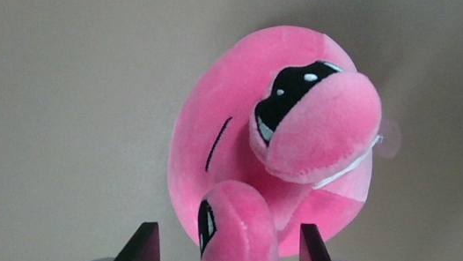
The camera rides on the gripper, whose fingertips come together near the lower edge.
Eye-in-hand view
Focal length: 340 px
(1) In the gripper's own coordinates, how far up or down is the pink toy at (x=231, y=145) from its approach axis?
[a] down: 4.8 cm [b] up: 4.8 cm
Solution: b
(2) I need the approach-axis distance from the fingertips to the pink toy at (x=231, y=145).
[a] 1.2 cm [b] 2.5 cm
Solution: b
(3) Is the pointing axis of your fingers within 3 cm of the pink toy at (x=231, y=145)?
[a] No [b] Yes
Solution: a
